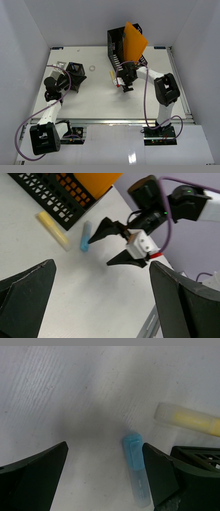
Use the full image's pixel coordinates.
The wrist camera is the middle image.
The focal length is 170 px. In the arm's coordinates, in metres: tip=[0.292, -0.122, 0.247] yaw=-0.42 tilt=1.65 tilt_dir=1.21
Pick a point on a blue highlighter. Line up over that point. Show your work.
Blue highlighter: at (85, 237)
Going straight down, the gripper lands at: (12, 333)
Offset right in the picture ~ 0.094 m
Offset up in the picture ~ 0.271 m
Picture right, in the arm's axes = (cos(yaw), sin(yaw)) = (cos(-0.42), sin(-0.42)) = (0.913, -0.408)
Picture up, in the arm's axes = (-sin(yaw), cos(yaw)) = (0.408, 0.913)
Move = offset right * picture right + offset up * picture up = 0.094 * (0.913, -0.408) + 0.271 * (0.408, 0.913) = (0.196, 0.209) m
New position = tip + move = (0.292, -0.122) + (0.196, 0.209) = (0.488, 0.087) m
Length of the move = sqrt(0.196**2 + 0.209**2) = 0.287 m
Lined up to begin with (within 0.02 m)? 0.287 >= 0.02, so no
